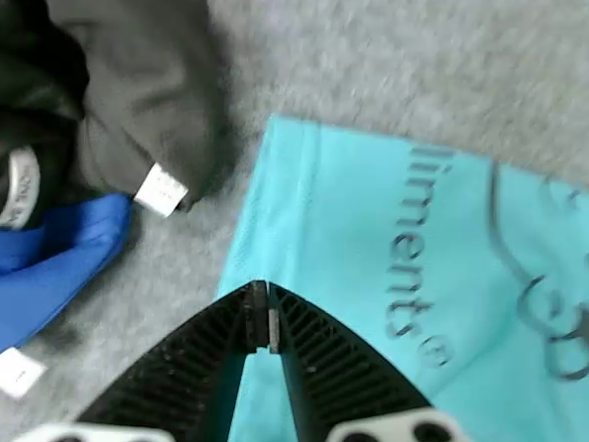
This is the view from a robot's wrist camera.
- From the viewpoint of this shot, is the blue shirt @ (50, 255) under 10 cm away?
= Nope.
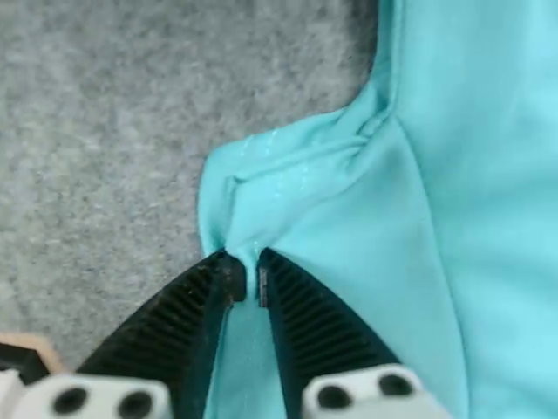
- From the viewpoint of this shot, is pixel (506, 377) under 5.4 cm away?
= Nope.
